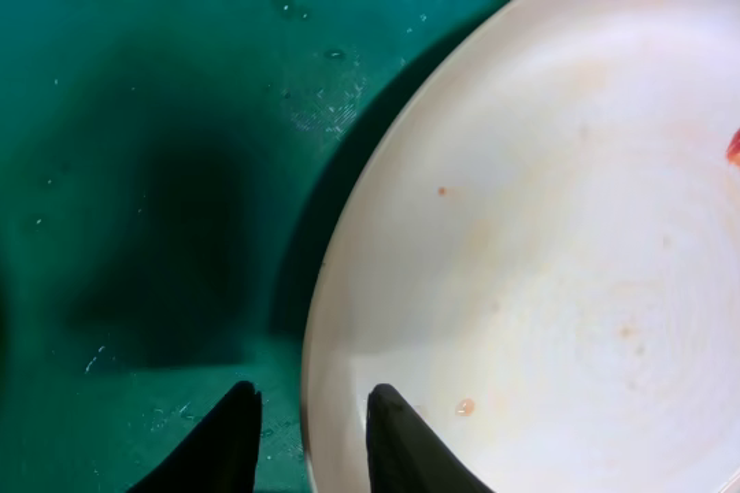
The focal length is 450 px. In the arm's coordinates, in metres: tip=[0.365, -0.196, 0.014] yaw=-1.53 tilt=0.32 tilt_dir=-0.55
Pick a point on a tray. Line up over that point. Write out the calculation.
Tray: at (121, 163)
Where the gripper would land: (300, 374)
Gap right in the picture ~ -0.039 m
Gap up in the picture ~ 0.051 m
Picture right, in the arm's axes = (cos(yaw), sin(yaw)) = (cos(-1.53), sin(-1.53)) = (0.041, -0.999)
Picture up, in the arm's axes = (-sin(yaw), cos(yaw)) = (0.999, 0.041)
Move = gap right * picture right + gap up * picture up = -0.039 * (0.041, -0.999) + 0.051 * (0.999, 0.041) = (0.049, 0.041) m
Goal = tip + move = (0.365, -0.196) + (0.049, 0.041) = (0.414, -0.155) m
Distance to move = sqrt(0.049**2 + 0.041**2) = 0.064 m
Lined up before the move (within 0.02 m)? 0.064 >= 0.02, so no
